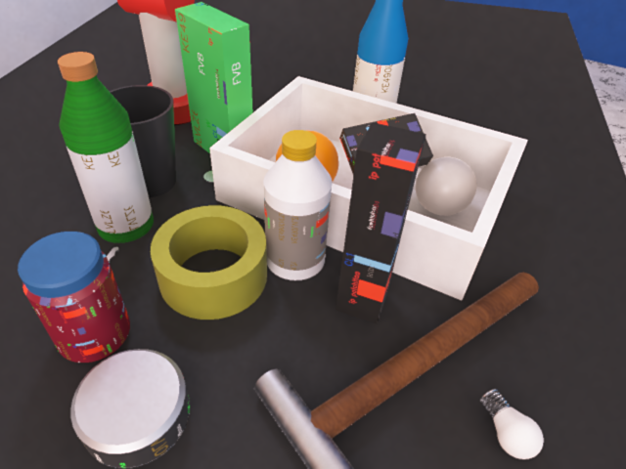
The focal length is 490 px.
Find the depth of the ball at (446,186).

53.0cm.

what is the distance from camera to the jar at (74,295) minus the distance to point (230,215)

-13.4cm.

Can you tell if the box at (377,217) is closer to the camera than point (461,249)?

Yes.

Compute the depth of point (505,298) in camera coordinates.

46.3cm.

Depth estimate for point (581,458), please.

38.4cm.

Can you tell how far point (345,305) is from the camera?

46.1cm.

